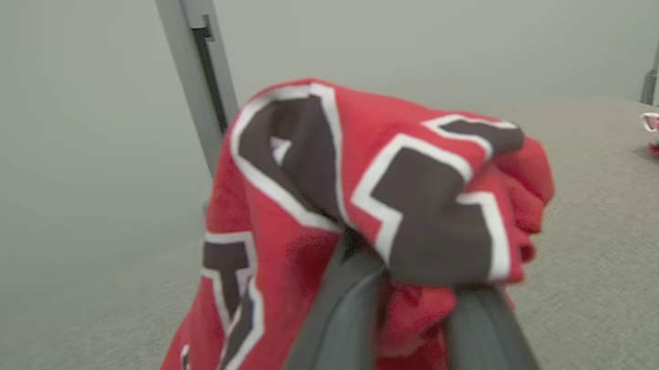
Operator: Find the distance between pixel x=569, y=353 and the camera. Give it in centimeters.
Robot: 24.0 centimetres
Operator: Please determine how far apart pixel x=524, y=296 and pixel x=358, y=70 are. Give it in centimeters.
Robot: 52.0 centimetres
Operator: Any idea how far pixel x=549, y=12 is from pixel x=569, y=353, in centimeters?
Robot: 80.3 centimetres
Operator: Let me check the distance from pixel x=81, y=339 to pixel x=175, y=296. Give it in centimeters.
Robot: 6.1 centimetres
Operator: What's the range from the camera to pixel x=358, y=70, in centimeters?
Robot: 72.4 centimetres
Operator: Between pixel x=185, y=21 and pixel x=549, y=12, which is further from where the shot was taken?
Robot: pixel x=549, y=12
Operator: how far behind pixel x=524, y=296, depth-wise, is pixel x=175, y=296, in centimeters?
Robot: 7.2 centimetres
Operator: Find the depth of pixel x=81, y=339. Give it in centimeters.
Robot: 33.1 centimetres
